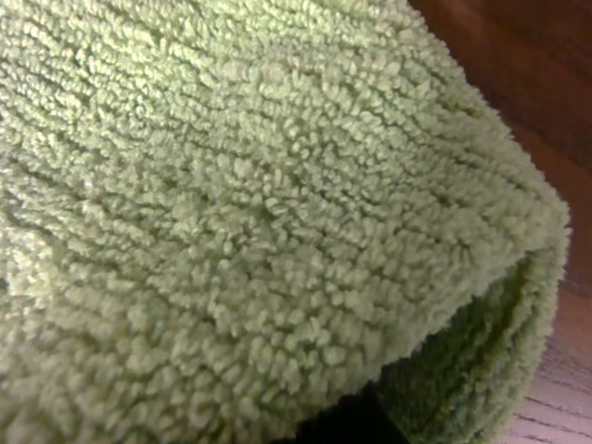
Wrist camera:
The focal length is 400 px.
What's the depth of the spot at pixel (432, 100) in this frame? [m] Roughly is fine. Approximately 0.07m
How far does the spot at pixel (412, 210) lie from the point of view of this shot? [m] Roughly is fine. Approximately 0.06m
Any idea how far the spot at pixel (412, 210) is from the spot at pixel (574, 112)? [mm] Approximately 50mm
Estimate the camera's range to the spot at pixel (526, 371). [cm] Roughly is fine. Approximately 7cm
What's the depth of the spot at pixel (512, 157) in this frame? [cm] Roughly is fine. Approximately 7cm
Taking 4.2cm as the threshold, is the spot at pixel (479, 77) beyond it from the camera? Yes
